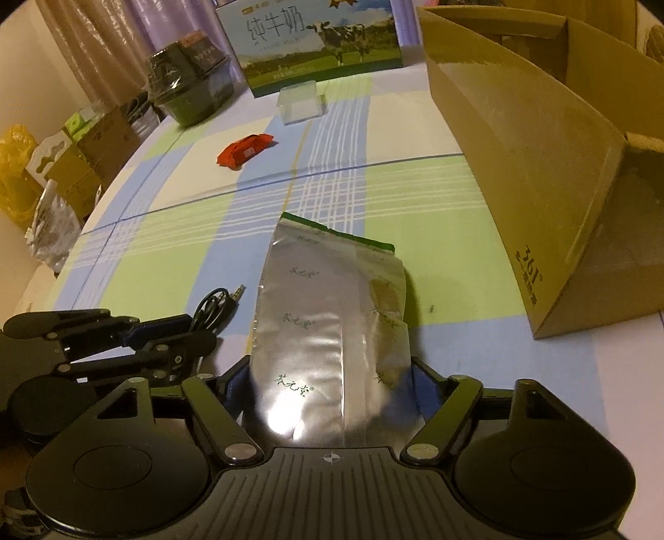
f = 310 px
Depth estimate for the spot at (255, 60), please. [centimetres] A rough figure will do. 41 centimetres.
Distance from camera to the spot at (529, 332): does it exceed 7.8 centimetres? Return a boolean. True
Is it more than 31 centimetres from the camera to the spot at (331, 93)? Return a boolean. True
What depth does the camera see the spot at (528, 124) at in centimetres? A rough figure will do. 11 centimetres.
Depth-wise, which is further back, the spot at (444, 440) or the spot at (284, 146)? The spot at (284, 146).
How far is the spot at (284, 146) located from the spot at (255, 60) in centimetres? A rough figure will do. 24 centimetres.
